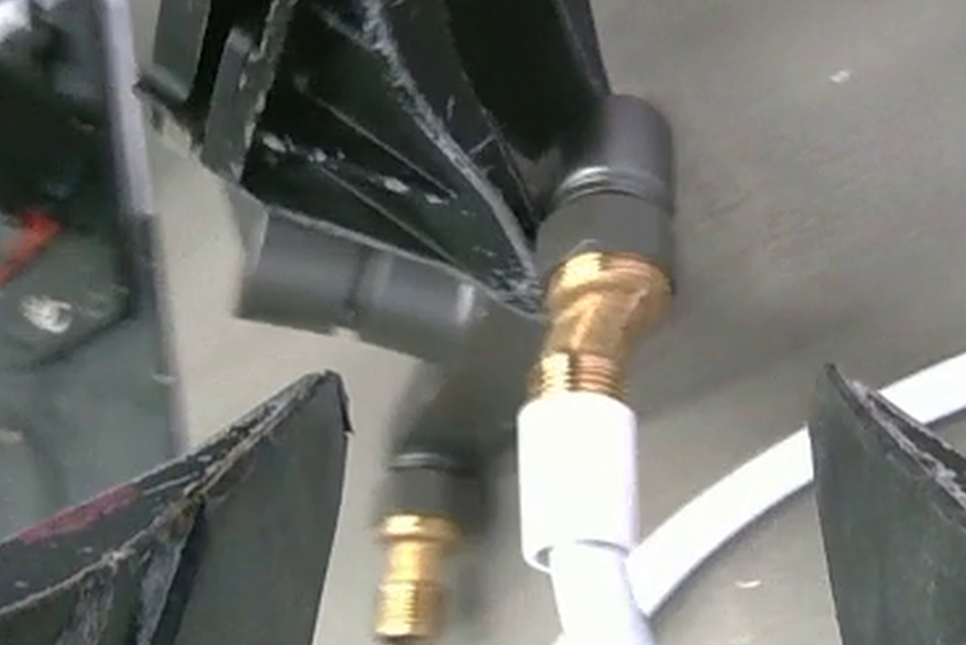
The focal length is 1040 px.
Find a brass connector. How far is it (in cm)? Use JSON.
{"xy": [417, 541], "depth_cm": 32.6}
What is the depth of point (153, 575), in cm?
8.7
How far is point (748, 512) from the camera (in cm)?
29.7
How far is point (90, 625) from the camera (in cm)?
7.6
